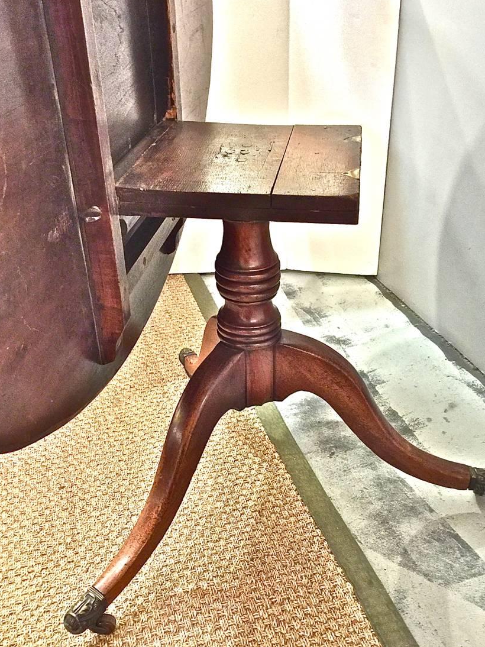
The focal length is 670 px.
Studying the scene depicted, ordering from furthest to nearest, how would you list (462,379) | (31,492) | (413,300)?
(413,300) > (462,379) > (31,492)

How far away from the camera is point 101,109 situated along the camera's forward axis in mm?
657

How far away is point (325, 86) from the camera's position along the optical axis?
1.69m

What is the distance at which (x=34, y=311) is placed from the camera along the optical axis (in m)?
0.64

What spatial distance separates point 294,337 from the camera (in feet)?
3.20

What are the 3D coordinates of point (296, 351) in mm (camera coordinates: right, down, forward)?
(77, 40, 957)

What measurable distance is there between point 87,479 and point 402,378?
69 cm

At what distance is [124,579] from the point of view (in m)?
0.89

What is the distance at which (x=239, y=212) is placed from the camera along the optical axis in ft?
2.40

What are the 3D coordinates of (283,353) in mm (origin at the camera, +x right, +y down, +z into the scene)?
(59, 44, 955)

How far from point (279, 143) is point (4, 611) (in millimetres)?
743

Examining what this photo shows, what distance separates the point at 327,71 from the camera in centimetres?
167

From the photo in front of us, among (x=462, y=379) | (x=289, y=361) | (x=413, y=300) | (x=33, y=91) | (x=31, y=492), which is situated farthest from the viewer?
(x=413, y=300)

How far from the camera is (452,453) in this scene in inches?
47.6

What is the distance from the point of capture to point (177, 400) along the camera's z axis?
54.0 inches

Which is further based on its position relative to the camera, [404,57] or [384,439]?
[404,57]

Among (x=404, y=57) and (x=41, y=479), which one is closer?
(x=41, y=479)

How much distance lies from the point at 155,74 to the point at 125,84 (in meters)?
0.15

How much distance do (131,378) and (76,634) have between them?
643mm

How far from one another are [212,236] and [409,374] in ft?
2.36

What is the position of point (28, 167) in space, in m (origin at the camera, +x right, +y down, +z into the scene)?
(-0.19, -0.14, 0.61)

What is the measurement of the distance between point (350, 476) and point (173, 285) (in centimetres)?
87

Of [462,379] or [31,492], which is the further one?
[462,379]
